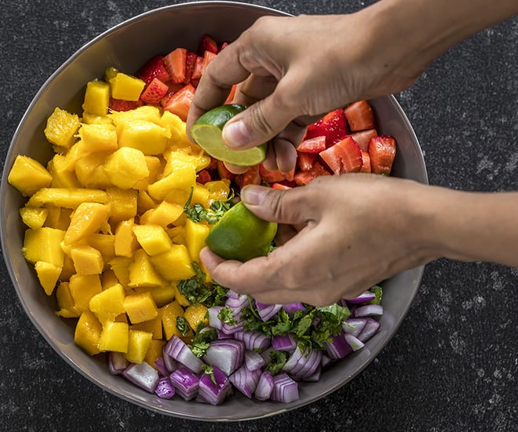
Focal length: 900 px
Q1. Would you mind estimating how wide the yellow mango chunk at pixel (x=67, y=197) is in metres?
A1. 0.014 m

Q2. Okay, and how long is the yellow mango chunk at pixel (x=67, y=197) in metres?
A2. 0.054 m

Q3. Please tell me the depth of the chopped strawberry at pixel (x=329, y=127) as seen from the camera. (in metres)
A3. 0.663 m

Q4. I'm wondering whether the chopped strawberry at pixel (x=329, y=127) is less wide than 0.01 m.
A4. no

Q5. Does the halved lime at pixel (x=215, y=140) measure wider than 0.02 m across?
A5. yes

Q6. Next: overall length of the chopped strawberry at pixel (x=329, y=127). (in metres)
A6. 0.033 m

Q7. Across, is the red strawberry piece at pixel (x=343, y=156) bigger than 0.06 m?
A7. no

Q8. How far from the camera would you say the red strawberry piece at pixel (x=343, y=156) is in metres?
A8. 0.646 m

